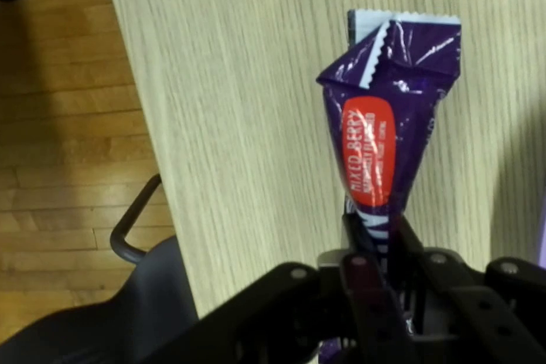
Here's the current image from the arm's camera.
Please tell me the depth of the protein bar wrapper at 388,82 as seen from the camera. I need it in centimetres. around 13.1 cm
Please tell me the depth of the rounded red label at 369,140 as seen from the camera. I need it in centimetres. around 13.7 cm
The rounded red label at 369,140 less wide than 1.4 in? yes
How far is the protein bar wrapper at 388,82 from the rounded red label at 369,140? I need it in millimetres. around 19 mm
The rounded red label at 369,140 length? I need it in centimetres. around 3.6 cm
